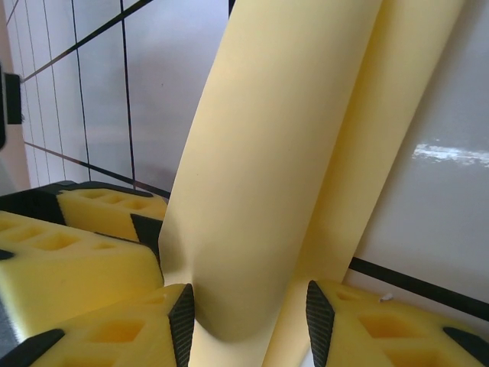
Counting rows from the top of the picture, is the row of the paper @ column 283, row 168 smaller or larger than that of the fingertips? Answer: The row number is smaller for the paper @ column 283, row 168.
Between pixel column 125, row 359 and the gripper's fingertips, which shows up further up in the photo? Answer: The gripper's fingertips are further up in the photo.
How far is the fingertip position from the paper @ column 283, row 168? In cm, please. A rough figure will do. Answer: The gap from the gripper tips to the paper @ column 283, row 168 is around 4 centimeters.
